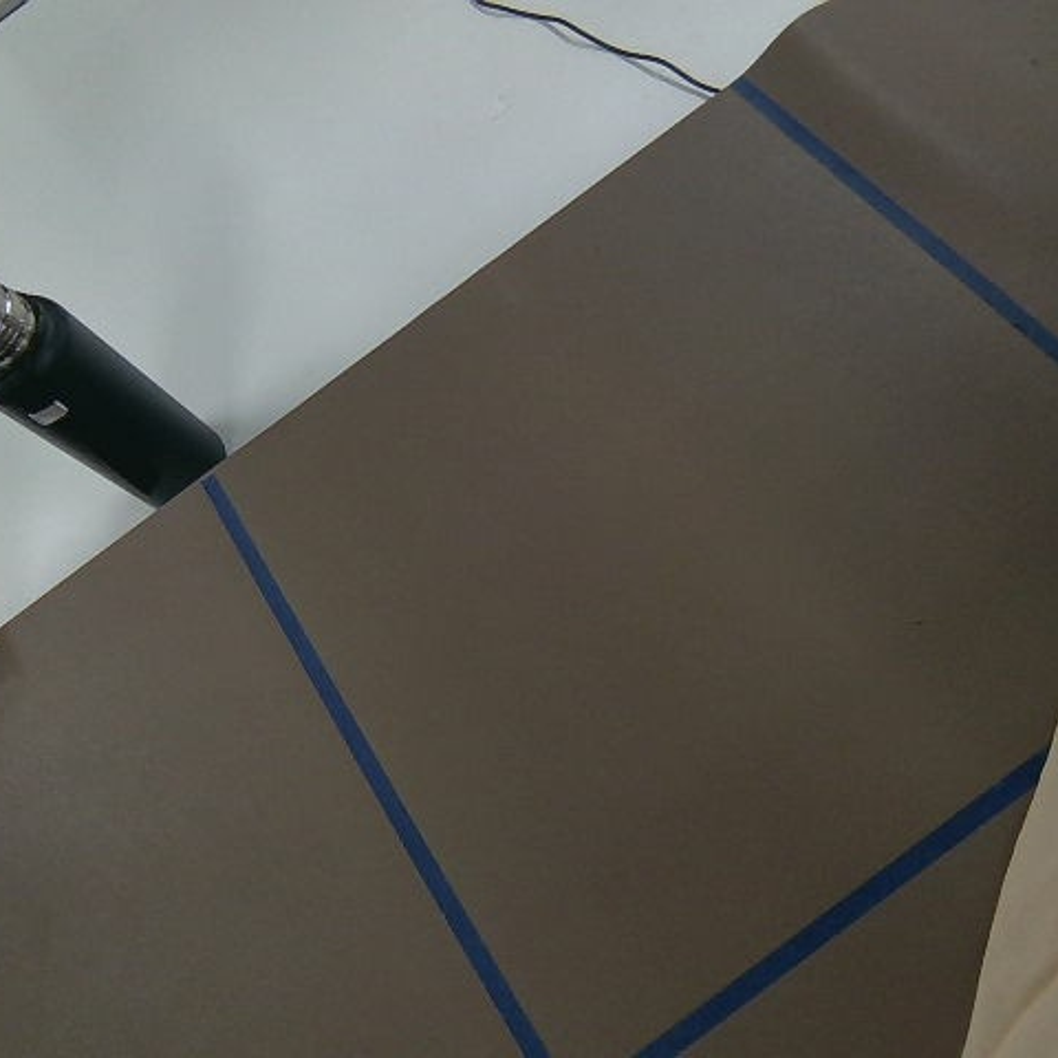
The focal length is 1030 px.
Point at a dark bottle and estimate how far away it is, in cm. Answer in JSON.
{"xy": [31, 362], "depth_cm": 57.3}
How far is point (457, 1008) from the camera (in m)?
0.476
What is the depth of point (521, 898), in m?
0.487
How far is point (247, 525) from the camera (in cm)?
60.3
